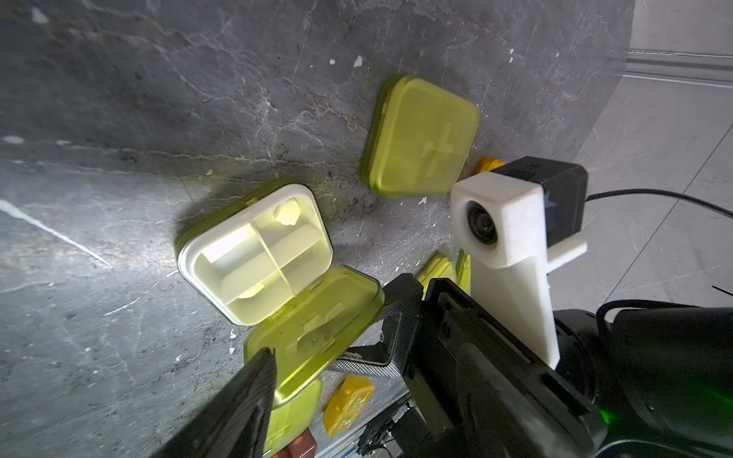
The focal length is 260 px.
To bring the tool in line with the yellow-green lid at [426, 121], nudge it right.
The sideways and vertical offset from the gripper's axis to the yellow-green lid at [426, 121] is 4cm right and 7cm up.
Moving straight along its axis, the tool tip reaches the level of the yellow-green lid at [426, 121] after 10cm.
